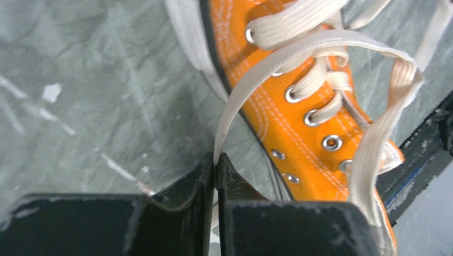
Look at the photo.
If the gripper moves left in the camera's view, relative to the lowest eyelet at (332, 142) is it heading away from it or toward it? Return JSON.
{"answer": "away from it"}
Is the lowest eyelet's pixel x-coordinate greater than half the image width? Return JSON.
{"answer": "yes"}
